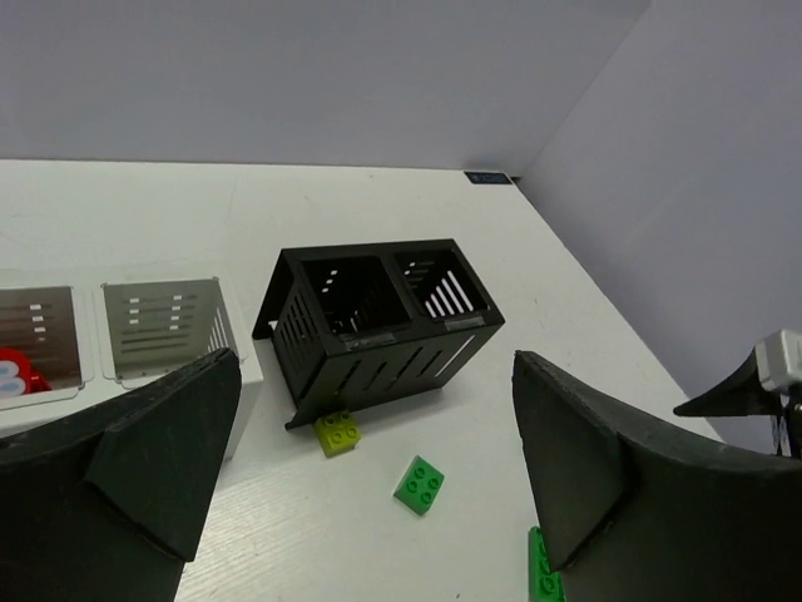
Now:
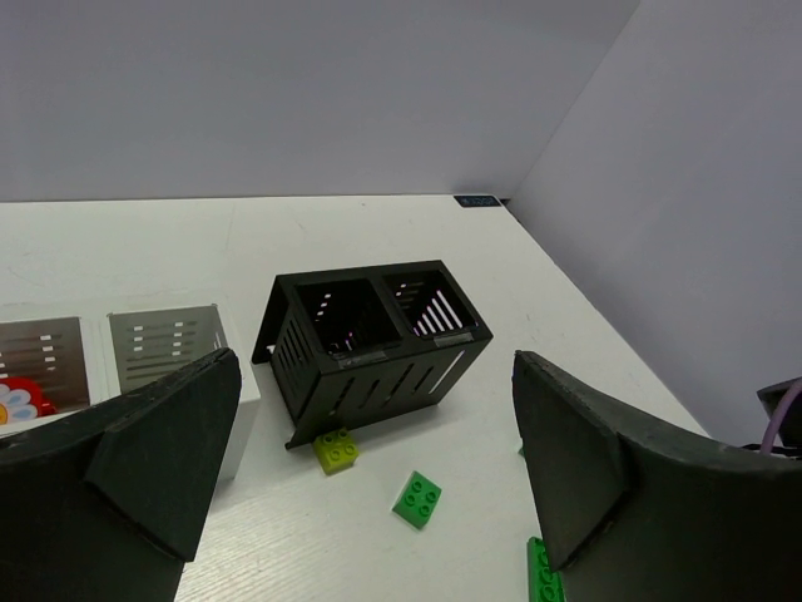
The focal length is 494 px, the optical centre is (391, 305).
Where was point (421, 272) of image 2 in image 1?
[432, 251]
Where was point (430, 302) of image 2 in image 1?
[440, 283]
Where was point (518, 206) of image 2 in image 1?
[529, 185]
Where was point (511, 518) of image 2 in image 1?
[514, 507]
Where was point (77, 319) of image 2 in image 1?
[68, 288]
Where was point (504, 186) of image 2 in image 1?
[515, 164]
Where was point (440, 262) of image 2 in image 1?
[452, 241]
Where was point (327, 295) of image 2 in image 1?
[334, 271]
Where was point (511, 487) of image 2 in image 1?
[515, 475]
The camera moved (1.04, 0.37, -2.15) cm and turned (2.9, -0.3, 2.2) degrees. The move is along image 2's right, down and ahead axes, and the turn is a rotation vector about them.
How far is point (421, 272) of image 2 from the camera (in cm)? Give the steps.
Match in image 1: (432, 251)
Lens distortion: small
Without the rotation = (432, 251) rotated by (-2.9, 0.3, -2.2) degrees = (433, 275)
Shift in x = 433 − 421 = 12 px
Pixels from centre = 433 − 391 = 42 px
Depth = (focal length × move right − pixels from centre × move ahead) / shift = (494 × 1.04 − 42 × (-2.15)) / 12 = (513.76 − (-90.3)) / 12 = 604.06 / 12 = 50.3 cm
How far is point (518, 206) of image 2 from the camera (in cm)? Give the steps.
Match in image 1: (529, 185)
Lens distortion: small
Without the rotation = (529, 185) rotated by (-2.9, 0.3, -2.2) degrees = (526, 206)
Shift in x = 526 − 518 = 8 px, too small to triangulate
Depth ≈ 101.6 cm
